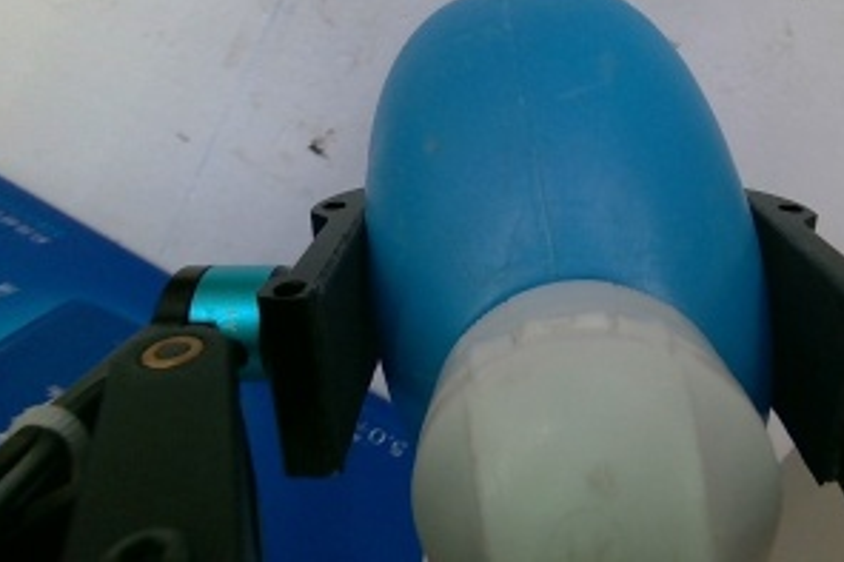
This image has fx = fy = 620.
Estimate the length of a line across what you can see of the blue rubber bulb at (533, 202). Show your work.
Physical size ≈ 5.7 cm
Edges: (369, 212), (742, 191)
Apparent size = sqrt((742 - 369)^2 + (212 - 191)^2) = 374 px
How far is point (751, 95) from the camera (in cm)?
25.4
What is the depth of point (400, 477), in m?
0.249
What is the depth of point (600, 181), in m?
0.083
